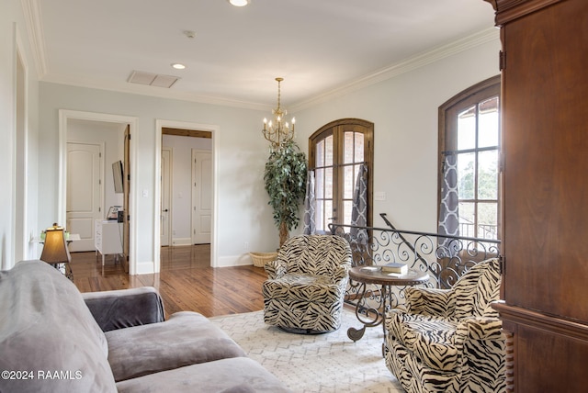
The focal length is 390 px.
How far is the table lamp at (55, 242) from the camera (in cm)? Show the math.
Endpoints: (54, 225), (54, 264)
Actual size ≈ 31.7 cm
Size in the image = 264 − 225 = 39 px
Distance from the camera = focal length × actual size ÷ size in the image = 390 × 31.7 ÷ 39 = 317.0 cm
